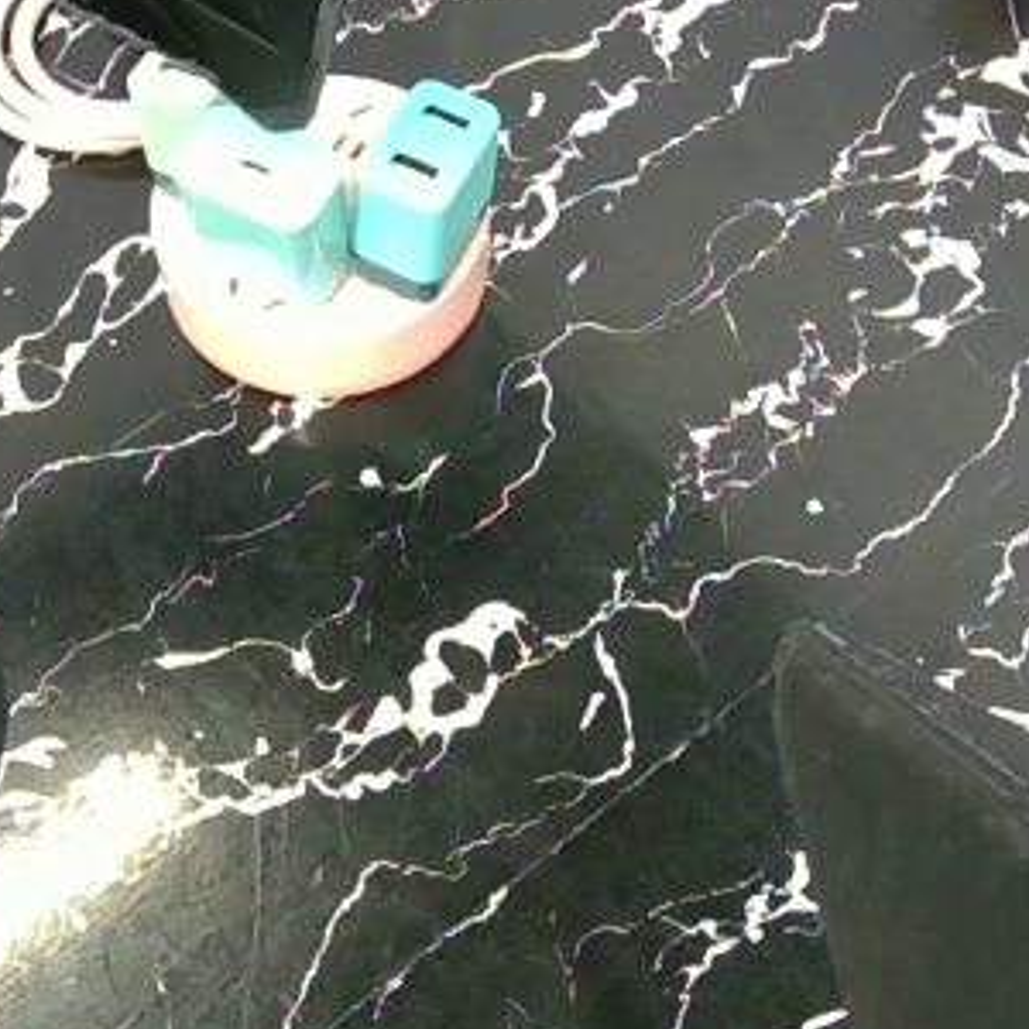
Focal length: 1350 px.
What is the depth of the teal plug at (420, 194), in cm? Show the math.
True size ~ 5.4 cm
Edge pixels: (385, 282), (462, 90)
Size in pixels = sqrt((462 - 385)**2 + (282 - 90)**2) = 207 px
Distance = focal length * true size / size in pixels = 1350 * 5.4 / 207 = 35.2 cm
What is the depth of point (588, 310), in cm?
41.2
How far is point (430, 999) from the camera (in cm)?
32.3
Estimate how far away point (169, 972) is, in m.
0.327
